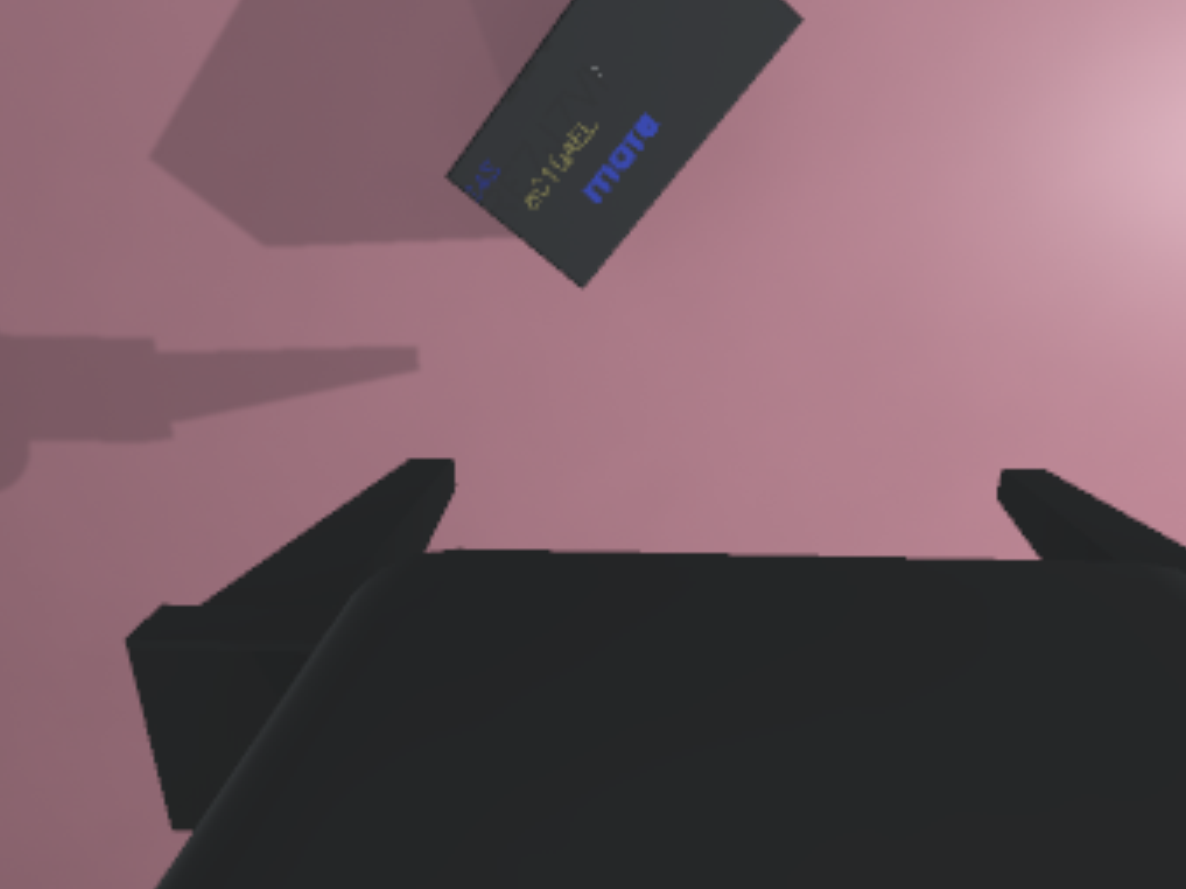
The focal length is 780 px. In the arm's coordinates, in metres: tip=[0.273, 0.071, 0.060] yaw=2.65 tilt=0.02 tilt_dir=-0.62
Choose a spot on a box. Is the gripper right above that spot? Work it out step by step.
Box: pixel (624, 89)
Where the gripper would land: (705, 309)
Offset right in the image ≈ -0.017 m
Offset up in the image ≈ 0.058 m
Image right, in the arm's axes = (cos(yaw), sin(yaw)) = (cos(2.65), sin(2.65)) = (-0.882, 0.472)
Image up, in the arm's axes = (-sin(yaw), cos(yaw)) = (-0.472, -0.882)
Move = offset right × image right + offset up × image up = -0.017 × (-0.882, 0.472) + 0.058 × (-0.472, -0.882) = (-0.012, -0.059) m
Target = tip + move = (0.273, 0.071) + (-0.012, -0.059) = (0.261, 0.012) m
Length of the move = √((-0.012)² + (-0.059)²) = 0.060 m
Lined up (within 0.02 m)? 0.060 ≥ 0.02, so no
